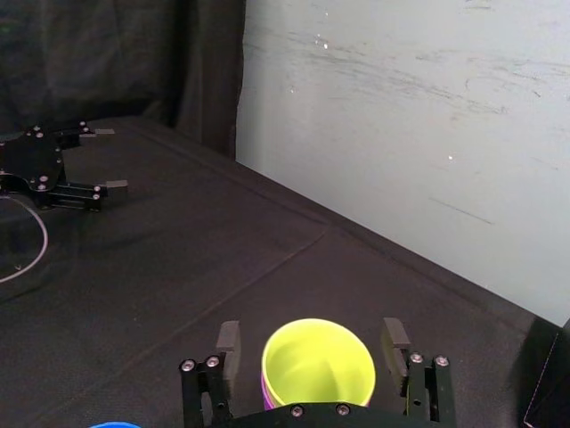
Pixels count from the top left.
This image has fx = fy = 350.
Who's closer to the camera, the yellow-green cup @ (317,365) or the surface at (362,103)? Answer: The yellow-green cup @ (317,365), I think.
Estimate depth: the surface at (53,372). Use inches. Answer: Maybe 10.9in.
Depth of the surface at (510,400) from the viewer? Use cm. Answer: About 28.8cm.
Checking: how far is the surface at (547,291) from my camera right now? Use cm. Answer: The camera is 58.5cm from the surface at (547,291).
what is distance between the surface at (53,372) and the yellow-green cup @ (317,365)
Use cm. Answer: I get 21.4cm.
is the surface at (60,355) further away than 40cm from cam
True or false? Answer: False.
